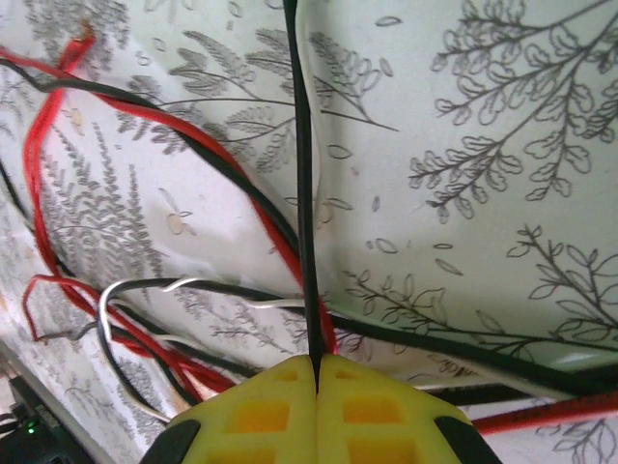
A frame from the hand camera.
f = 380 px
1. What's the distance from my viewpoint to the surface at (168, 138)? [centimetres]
12.3 cm
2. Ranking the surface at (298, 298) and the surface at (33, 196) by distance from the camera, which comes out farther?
The surface at (33, 196)
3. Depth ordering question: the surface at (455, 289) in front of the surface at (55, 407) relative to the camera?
Yes
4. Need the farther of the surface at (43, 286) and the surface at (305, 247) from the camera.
The surface at (43, 286)
